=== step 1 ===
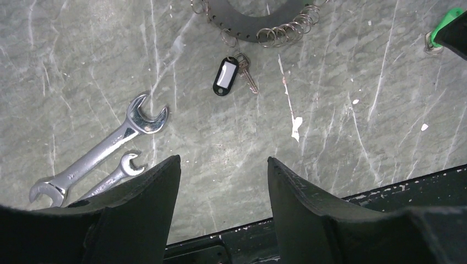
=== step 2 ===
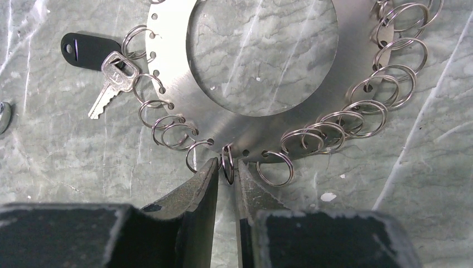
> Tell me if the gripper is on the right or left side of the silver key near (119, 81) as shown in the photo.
right
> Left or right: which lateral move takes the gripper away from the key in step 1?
left
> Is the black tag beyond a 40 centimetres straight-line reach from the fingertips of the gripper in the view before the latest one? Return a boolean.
false
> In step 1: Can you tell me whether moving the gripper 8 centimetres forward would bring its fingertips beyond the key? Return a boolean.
false
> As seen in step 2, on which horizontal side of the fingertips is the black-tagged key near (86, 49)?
left
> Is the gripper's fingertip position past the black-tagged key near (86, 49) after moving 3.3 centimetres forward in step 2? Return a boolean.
false
